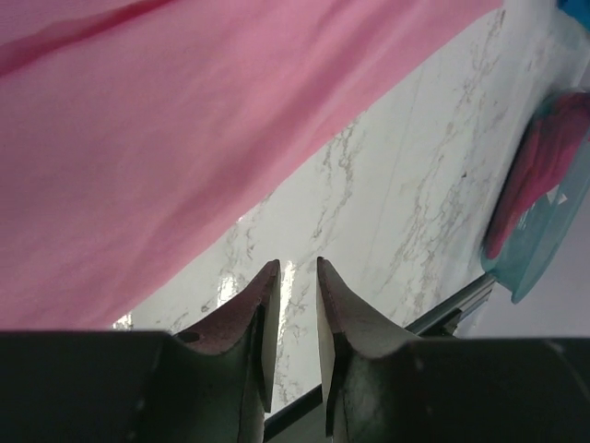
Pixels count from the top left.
By my estimate, the point at (188,49) is 152 mm from the camera.
Of the two, the point at (495,397) and the point at (347,299), the farther is the point at (347,299).
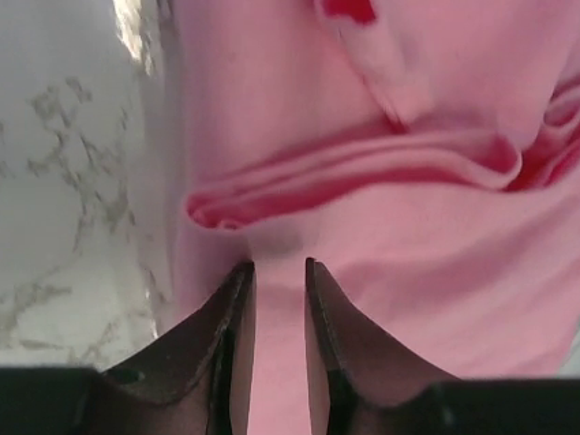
By my estimate, the point at (246,288) is 133 mm from the camera.
Of the two, the point at (205,379) and the point at (472,55), the farther is the point at (472,55).
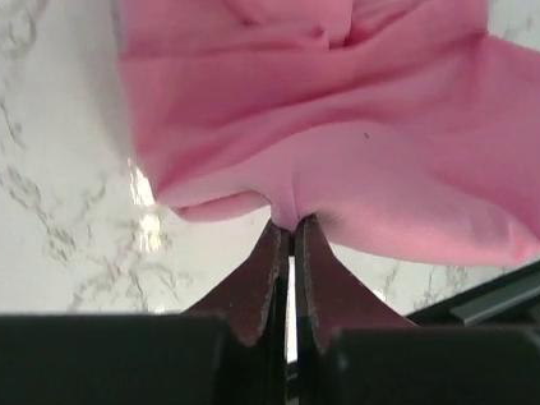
By my estimate, the point at (202,147) is 244 mm from the camera.
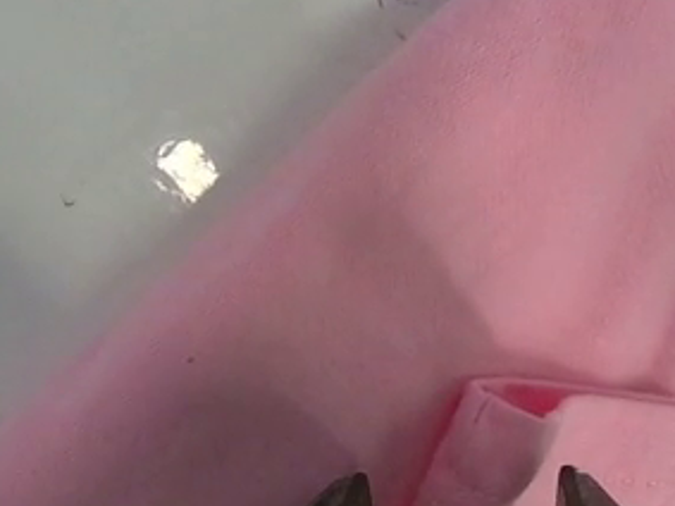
By my estimate, the point at (552,29) is 147 mm from the camera.
